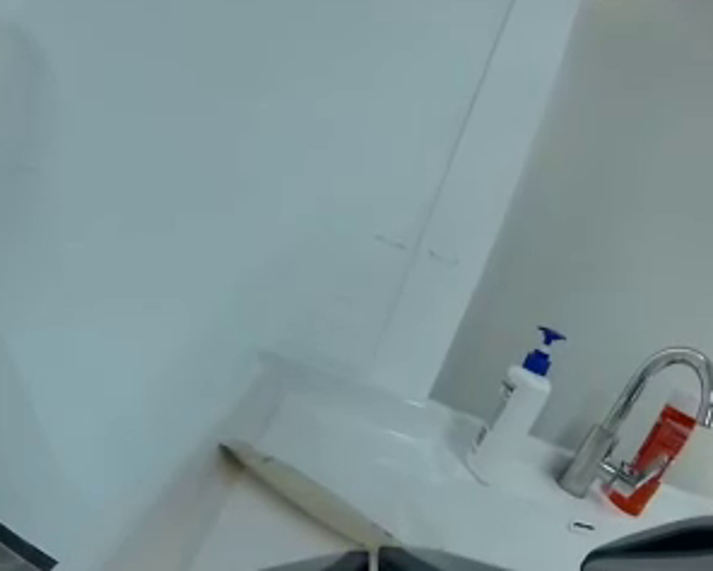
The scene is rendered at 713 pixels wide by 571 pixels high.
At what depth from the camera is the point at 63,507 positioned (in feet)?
1.873

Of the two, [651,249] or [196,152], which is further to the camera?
[651,249]

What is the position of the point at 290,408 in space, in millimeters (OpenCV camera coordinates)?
(-87, 156, 446)

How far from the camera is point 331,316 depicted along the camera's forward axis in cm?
50.5

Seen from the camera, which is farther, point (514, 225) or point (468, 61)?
point (514, 225)

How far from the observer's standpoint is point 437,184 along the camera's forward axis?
48.8 cm

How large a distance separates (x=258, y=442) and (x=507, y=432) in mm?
287

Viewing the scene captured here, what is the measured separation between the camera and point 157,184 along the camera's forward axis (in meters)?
0.516

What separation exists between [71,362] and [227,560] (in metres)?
0.553

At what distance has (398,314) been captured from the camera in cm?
49.8

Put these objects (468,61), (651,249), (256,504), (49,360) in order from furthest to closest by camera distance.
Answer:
(651,249) > (49,360) > (468,61) > (256,504)

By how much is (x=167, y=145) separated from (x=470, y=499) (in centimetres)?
63.1

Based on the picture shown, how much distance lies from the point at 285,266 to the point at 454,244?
9.10 inches

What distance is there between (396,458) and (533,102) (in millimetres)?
518

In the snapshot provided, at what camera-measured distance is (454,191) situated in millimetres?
486

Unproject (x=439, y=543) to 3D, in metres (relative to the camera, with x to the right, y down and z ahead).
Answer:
(0.074, 0.228, 0.266)

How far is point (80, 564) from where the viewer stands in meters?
0.130

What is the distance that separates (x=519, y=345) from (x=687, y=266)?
0.432m

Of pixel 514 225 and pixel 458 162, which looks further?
pixel 514 225

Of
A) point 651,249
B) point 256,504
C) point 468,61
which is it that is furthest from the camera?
point 651,249

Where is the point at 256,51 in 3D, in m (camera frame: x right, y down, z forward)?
(-0.143, -0.341, 0.498)

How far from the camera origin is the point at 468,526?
303 millimetres

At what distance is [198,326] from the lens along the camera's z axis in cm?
52.0
